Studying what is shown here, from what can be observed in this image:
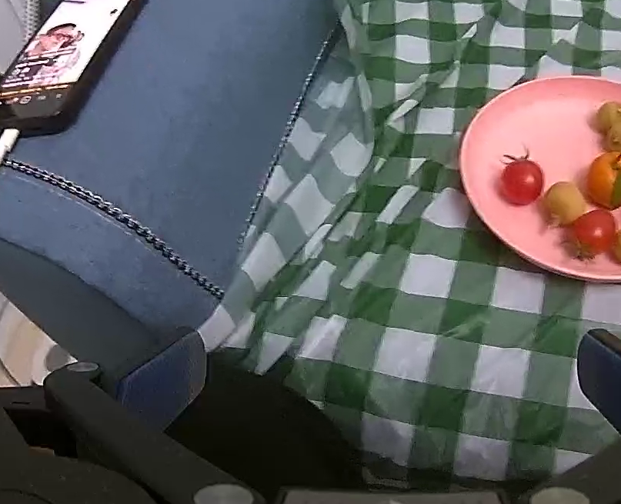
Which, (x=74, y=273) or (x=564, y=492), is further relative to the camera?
(x=74, y=273)

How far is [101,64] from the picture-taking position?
1.038ft

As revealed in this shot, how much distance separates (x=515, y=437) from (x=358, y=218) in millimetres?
183

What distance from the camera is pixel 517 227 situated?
1.227ft

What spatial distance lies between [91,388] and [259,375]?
10.74 inches

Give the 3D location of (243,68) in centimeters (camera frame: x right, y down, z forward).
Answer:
(-4.8, -12.3, 37.2)

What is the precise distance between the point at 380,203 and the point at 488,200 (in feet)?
0.251

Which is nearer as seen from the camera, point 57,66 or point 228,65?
point 57,66

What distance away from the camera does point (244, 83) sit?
1.218ft

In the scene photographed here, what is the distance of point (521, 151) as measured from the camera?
408 millimetres

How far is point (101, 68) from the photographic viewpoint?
31.7cm

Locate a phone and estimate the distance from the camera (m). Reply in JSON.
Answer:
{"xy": [75, 47], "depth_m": 0.321}

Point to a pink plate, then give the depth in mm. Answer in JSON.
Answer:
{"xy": [488, 135], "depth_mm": 414}

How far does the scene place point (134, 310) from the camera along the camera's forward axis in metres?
0.290

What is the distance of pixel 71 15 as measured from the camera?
348 mm

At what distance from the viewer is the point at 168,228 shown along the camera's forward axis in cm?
30.5

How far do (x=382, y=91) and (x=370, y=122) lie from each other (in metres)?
0.054

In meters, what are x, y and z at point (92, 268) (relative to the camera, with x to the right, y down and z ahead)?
(-0.109, 0.010, 0.272)

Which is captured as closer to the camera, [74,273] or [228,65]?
[74,273]

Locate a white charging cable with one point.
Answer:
[5, 144]
